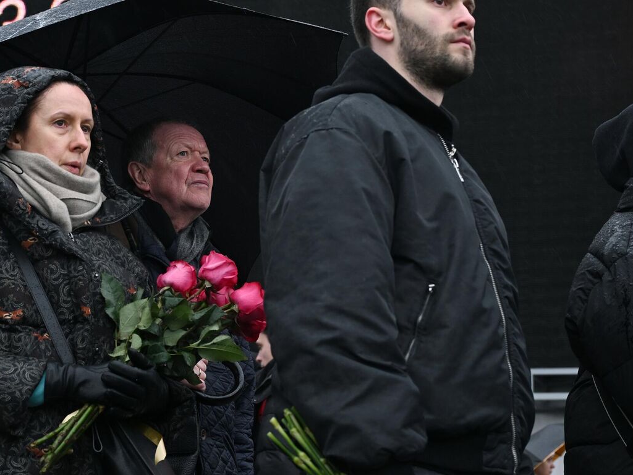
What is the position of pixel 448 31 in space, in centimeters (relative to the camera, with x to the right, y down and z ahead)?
(22, -35, 434)

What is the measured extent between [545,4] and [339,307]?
6.14 metres

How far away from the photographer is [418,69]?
4355mm

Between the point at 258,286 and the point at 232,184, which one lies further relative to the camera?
the point at 232,184

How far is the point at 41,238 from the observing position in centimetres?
509

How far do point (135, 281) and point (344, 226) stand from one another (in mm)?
1794

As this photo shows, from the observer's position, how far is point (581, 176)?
9399mm

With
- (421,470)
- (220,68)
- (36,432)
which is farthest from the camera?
(220,68)

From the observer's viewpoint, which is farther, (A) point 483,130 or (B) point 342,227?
(A) point 483,130

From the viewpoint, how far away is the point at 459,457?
3.73 meters

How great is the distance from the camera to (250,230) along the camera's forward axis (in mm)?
7252

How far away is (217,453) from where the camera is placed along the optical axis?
5.85 m

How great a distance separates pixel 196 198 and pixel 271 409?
2.83m

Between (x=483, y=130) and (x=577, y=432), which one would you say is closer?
(x=577, y=432)

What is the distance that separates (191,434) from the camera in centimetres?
550

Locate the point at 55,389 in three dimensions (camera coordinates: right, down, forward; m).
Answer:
(-0.48, 0.28, 4.77)

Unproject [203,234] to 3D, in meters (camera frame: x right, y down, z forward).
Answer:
(-0.29, -0.01, 6.61)

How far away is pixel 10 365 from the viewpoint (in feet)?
15.7

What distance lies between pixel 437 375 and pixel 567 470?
7.48 feet

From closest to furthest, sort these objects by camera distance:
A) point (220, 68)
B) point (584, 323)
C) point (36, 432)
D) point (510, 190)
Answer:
1. point (36, 432)
2. point (584, 323)
3. point (220, 68)
4. point (510, 190)

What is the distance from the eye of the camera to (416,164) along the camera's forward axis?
402 centimetres

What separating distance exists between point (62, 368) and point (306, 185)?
1.15 meters

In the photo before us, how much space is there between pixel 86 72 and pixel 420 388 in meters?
2.98
